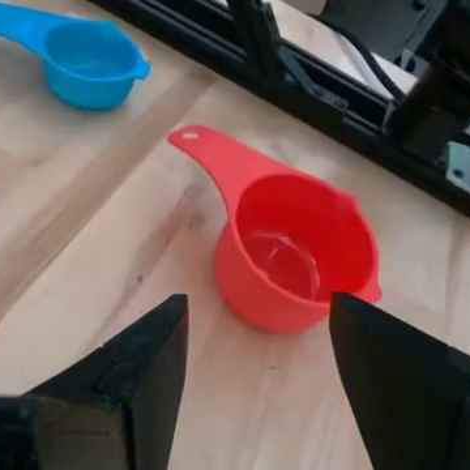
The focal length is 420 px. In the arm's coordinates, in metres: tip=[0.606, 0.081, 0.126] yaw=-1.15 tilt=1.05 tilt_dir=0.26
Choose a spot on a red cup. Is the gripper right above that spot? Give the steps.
Red cup: at (295, 248)
Going straight down, the gripper lands at: (169, 428)
Gap right in the image ≈ 0.072 m
Gap up in the image ≈ 0.111 m
Image right, in the arm's axes = (cos(yaw), sin(yaw)) = (cos(-1.15), sin(-1.15)) = (0.408, -0.913)
Image up, in the arm's axes = (-sin(yaw), cos(yaw)) = (0.913, 0.408)
Move = gap right × image right + gap up × image up = 0.072 × (0.408, -0.913) + 0.111 × (0.913, 0.408) = (0.131, -0.020) m
Target = tip + move = (0.606, 0.081) + (0.131, -0.020) = (0.737, 0.061) m
Distance to move = √(0.131² + (-0.020)²) = 0.133 m
Lined up (within 0.02 m)? 0.133 ≥ 0.02, so no
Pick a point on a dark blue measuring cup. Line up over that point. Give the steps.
Dark blue measuring cup: at (92, 58)
Going straight down, the gripper lands at: (169, 428)
Gap right in the image ≈ -0.082 m
Gap up in the image ≈ 0.240 m
Image right, in the arm's axes = (cos(yaw), sin(yaw)) = (cos(-1.15), sin(-1.15)) = (0.408, -0.913)
Image up, in the arm's axes = (-sin(yaw), cos(yaw)) = (0.913, 0.408)
Move = gap right × image right + gap up × image up = -0.082 × (0.408, -0.913) + 0.240 × (0.913, 0.408) = (0.186, 0.173) m
Target = tip + move = (0.606, 0.081) + (0.186, 0.173) = (0.792, 0.254) m
Distance to move = √(0.186² + 0.173²) = 0.254 m
Already lined up (within 0.02 m)? 0.254 ≥ 0.02, so no
